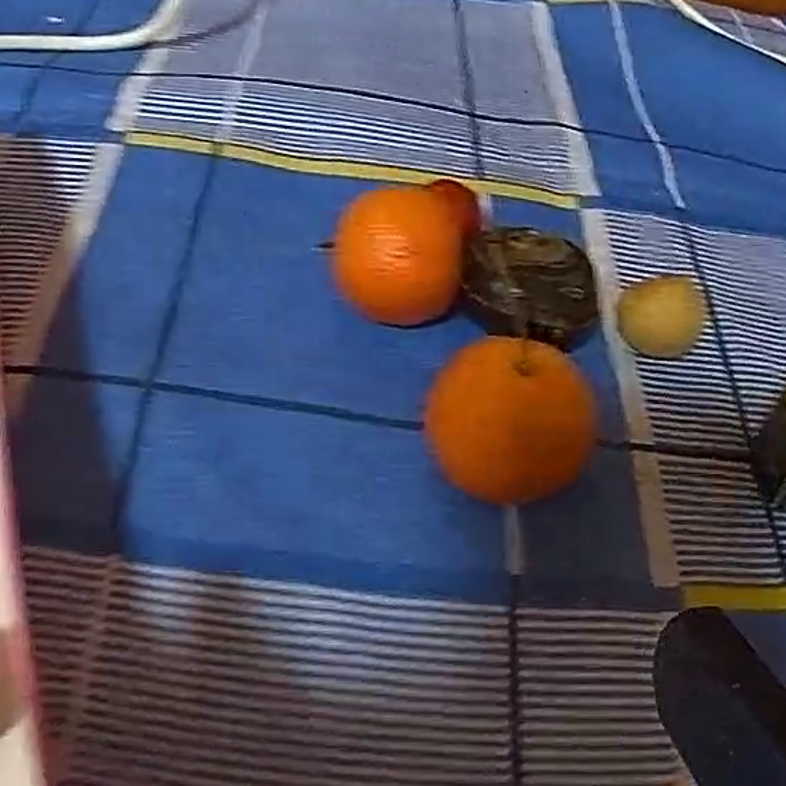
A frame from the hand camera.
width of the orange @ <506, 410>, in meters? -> 0.041 m.
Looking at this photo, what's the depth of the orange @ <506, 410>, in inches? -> 7.6 in.
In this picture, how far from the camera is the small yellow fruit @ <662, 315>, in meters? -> 0.237 m.
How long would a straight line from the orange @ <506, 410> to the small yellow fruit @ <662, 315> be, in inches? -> 3.0 in.
